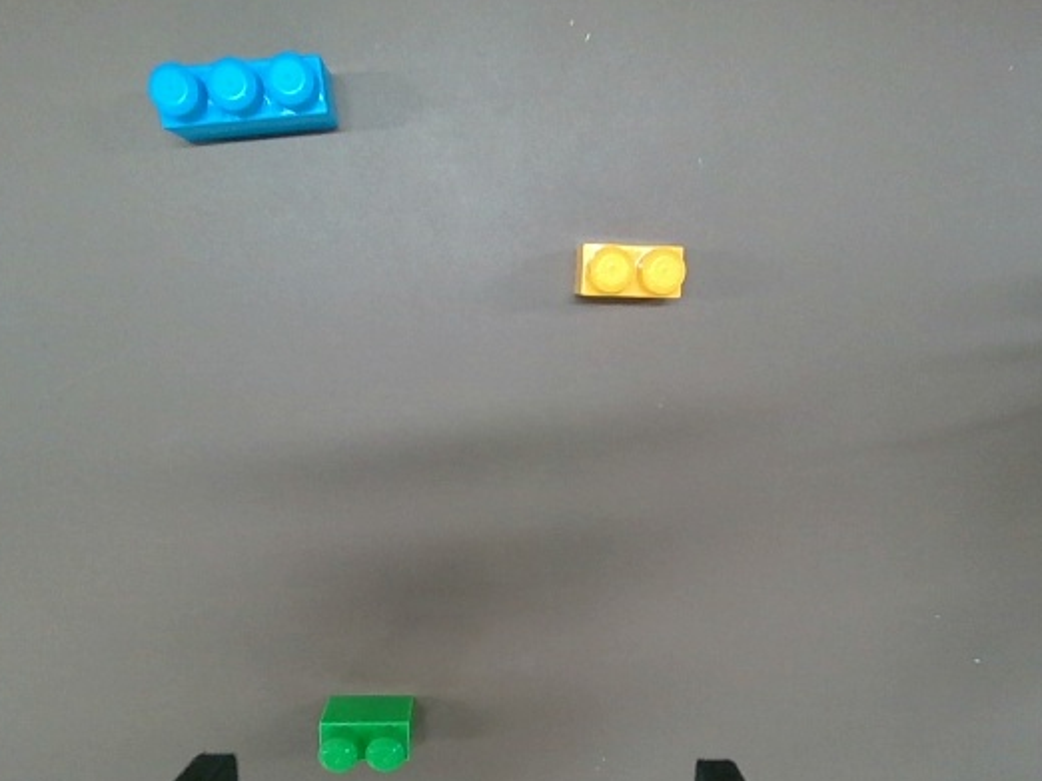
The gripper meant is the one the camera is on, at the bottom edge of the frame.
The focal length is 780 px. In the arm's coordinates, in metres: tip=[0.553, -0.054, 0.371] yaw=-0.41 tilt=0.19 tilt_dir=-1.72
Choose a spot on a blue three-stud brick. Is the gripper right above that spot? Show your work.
Blue three-stud brick: at (230, 98)
Going straight down, the gripper lands at: (475, 426)
Offset right in the image ~ -0.124 m
Offset up in the image ~ 0.196 m
Image right, in the arm's axes = (cos(yaw), sin(yaw)) = (cos(-0.41), sin(-0.41)) = (0.917, -0.399)
Image up, in the arm's axes = (-sin(yaw), cos(yaw)) = (0.399, 0.917)
Move = offset right * image right + offset up * image up = -0.124 * (0.917, -0.399) + 0.196 * (0.399, 0.917) = (-0.036, 0.229) m
Goal = tip + move = (0.553, -0.054) + (-0.036, 0.229) = (0.517, 0.175) m
Length of the move = sqrt((-0.036)**2 + 0.229**2) = 0.232 m
Lined up (within 0.02 m)? 0.232 >= 0.02, so no
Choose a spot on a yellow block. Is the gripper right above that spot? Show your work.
Yellow block: at (647, 272)
Going straight down, the gripper lands at: (475, 426)
Offset right in the image ~ 0.107 m
Offset up in the image ~ 0.099 m
Image right, in the arm's axes = (cos(yaw), sin(yaw)) = (cos(-0.41), sin(-0.41)) = (0.917, -0.399)
Image up, in the arm's axes = (-sin(yaw), cos(yaw)) = (0.399, 0.917)
Move = offset right * image right + offset up * image up = 0.107 * (0.917, -0.399) + 0.099 * (0.399, 0.917) = (0.138, 0.048) m
Goal = tip + move = (0.553, -0.054) + (0.138, 0.048) = (0.691, -0.006) m
Length of the move = sqrt(0.138**2 + 0.048**2) = 0.146 m
Lined up (within 0.02 m)? 0.146 >= 0.02, so no
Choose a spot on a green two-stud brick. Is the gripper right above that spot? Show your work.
Green two-stud brick: at (360, 728)
Going straight down, the gripper lands at: (475, 426)
Offset right in the image ~ -0.089 m
Offset up in the image ~ -0.205 m
Image right, in the arm's axes = (cos(yaw), sin(yaw)) = (cos(-0.41), sin(-0.41)) = (0.917, -0.399)
Image up, in the arm's axes = (-sin(yaw), cos(yaw)) = (0.399, 0.917)
Move = offset right * image right + offset up * image up = -0.089 * (0.917, -0.399) + (-0.205) * (0.399, 0.917) = (-0.163, -0.152) m
Goal = tip + move = (0.553, -0.054) + (-0.163, -0.152) = (0.390, -0.206) m
Length of the move = sqrt((-0.163)**2 + (-0.152)**2) = 0.223 m
Lined up (within 0.02 m)? 0.223 >= 0.02, so no
